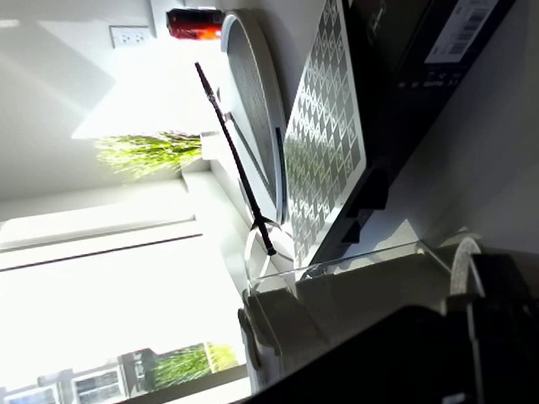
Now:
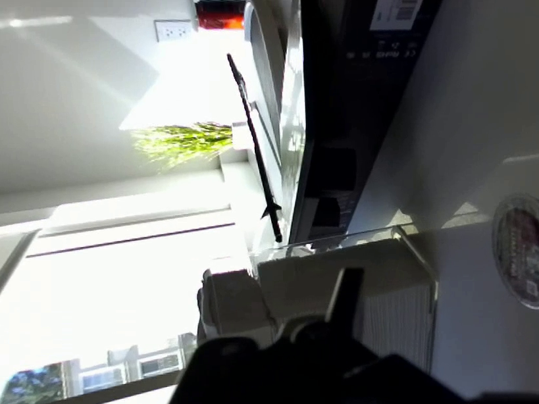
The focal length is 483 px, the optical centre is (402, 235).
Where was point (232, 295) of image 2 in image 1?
[282, 315]
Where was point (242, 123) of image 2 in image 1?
[212, 133]
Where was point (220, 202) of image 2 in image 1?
[184, 213]
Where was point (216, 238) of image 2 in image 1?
[185, 250]
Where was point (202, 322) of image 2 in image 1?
[255, 342]
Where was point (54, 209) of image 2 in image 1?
[3, 224]
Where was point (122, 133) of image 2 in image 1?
[76, 143]
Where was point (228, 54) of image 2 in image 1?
[196, 63]
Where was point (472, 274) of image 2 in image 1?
hidden
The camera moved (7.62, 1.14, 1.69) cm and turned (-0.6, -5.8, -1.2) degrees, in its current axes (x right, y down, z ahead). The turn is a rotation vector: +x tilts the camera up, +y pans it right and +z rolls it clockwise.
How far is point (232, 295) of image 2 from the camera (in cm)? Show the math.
Same point in image 1: (282, 315)
Lens distortion: small
Without the rotation = (282, 315) rotated by (0.6, 5.8, 1.2) degrees = (331, 306)
Disparity in x = 331 - 232 = 99 px
Pixels from centre = 331 - 402 = -71 px
Depth = (focal length * move right - pixels from centre * move ahead) / disparity = (483 * 7.62 - (-71) * 1.69) / 99 = (3680.46 - (-119.99)) / 99 = 3800.45 / 99 = 38.4 cm
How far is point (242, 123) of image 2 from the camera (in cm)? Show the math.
Same point in image 1: (212, 133)
Lens distortion: small
Without the rotation = (212, 133) rotated by (0.6, 5.8, 1.2) degrees = (268, 128)
Disparity in x = 268 - 242 = 26 px
Pixels from centre = 268 - 402 = -134 px
Depth = (focal length * move right - pixels from centre * move ahead) / disparity = (483 * 7.62 - (-134) * 1.69) / 26 = (3680.46 - (-226.46)) / 26 = 3906.92 / 26 = 150.3 cm
